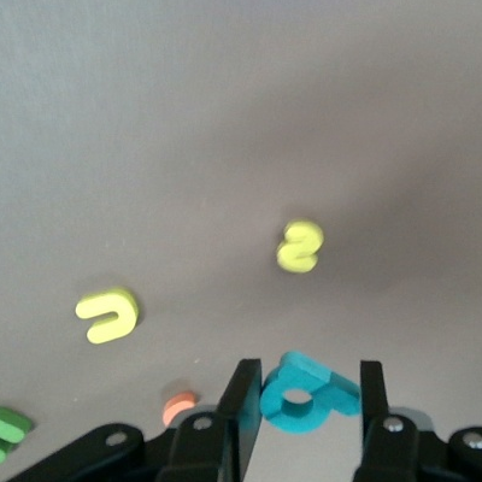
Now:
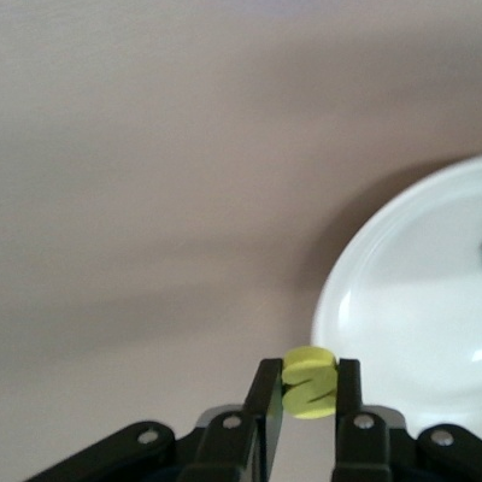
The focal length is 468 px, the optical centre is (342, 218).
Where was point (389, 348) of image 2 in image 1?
out of view
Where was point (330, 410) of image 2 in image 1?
moved
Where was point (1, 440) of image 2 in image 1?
[342, 115]
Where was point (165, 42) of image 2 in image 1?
out of view
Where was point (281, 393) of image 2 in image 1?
on the gripper
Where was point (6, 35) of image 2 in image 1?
out of view
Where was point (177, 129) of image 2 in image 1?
out of view
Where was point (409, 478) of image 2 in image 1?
on the gripper
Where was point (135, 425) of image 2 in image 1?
on the gripper
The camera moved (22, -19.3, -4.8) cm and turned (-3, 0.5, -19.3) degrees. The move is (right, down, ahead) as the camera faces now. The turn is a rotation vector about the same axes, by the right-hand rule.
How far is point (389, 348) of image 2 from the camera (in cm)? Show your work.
In image 1: out of view, so can't triangulate
Depth by eye ≈ 27.9 cm
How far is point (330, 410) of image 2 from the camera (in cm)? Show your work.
In image 1: it moved, so can't triangulate
Depth by eye ≈ 15.7 cm
